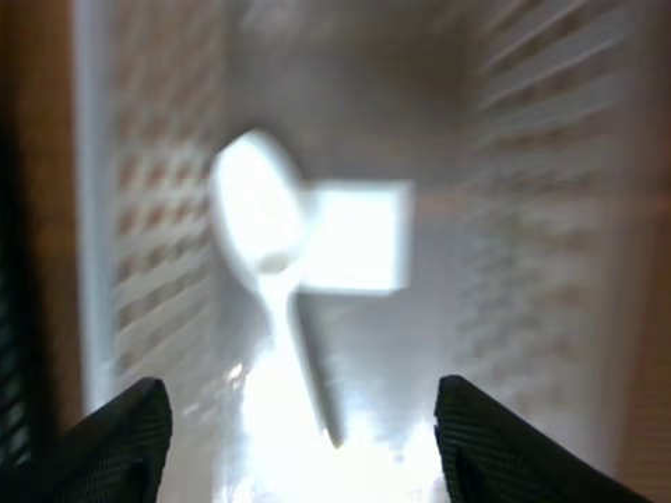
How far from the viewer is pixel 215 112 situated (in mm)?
193

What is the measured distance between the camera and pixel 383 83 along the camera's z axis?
0.190m

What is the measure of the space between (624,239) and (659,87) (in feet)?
0.198

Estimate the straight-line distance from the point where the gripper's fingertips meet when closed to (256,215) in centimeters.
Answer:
11.9

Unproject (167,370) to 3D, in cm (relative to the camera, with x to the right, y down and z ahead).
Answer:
(-8.1, 5.7, 21.1)

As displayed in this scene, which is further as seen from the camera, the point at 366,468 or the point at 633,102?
the point at 366,468

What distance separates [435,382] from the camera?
208mm

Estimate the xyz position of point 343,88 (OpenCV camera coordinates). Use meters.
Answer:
(0.003, -0.068, 0.190)

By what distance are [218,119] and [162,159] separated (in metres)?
0.031

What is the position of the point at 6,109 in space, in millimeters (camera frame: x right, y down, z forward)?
(-151, -65, 194)

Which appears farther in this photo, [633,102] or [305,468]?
[305,468]

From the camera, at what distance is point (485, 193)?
195 mm

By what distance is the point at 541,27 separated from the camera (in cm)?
18.5

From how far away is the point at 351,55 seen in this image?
18.8 cm

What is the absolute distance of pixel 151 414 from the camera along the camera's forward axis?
0.084 m

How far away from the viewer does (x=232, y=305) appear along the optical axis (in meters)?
0.205

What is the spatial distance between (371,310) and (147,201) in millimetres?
112

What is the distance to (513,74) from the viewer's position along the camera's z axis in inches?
7.39

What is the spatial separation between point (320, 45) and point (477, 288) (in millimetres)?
122

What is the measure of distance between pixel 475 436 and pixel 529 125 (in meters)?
0.147

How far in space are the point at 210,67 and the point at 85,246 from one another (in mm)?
95

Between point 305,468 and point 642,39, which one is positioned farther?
point 305,468

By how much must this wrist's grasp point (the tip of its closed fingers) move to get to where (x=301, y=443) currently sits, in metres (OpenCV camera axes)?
(-0.008, 0.057, 0.120)

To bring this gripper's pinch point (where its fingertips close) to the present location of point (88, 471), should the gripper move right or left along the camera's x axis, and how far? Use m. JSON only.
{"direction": "left", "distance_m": 0.026}

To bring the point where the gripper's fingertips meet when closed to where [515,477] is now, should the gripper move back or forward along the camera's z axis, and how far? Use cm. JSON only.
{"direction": "back", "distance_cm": 2.6}
